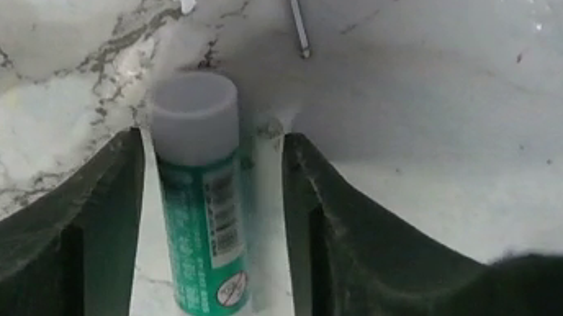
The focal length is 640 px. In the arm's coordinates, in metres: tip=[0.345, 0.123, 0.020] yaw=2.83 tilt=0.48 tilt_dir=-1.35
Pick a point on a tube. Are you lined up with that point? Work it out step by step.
Tube: at (193, 108)
Spot straight below the gripper: (212, 149)
Offset right in the image ≈ -0.001 m
Offset up in the image ≈ 0.014 m
Image right, in the arm's axes = (cos(yaw), sin(yaw)) = (cos(2.83), sin(2.83)) = (-0.952, 0.307)
Image up, in the arm's axes = (-sin(yaw), cos(yaw)) = (-0.307, -0.952)
Move = offset right × image right + offset up × image up = -0.001 × (-0.952, 0.307) + 0.014 × (-0.307, -0.952) = (-0.003, -0.014) m
Target = tip + move = (0.345, 0.123) + (-0.003, -0.014) = (0.342, 0.109) m
Distance to move = √((-0.003)² + (-0.014)²) = 0.014 m
Lined up (within 0.02 m)? 0.014 < 0.02, so yes
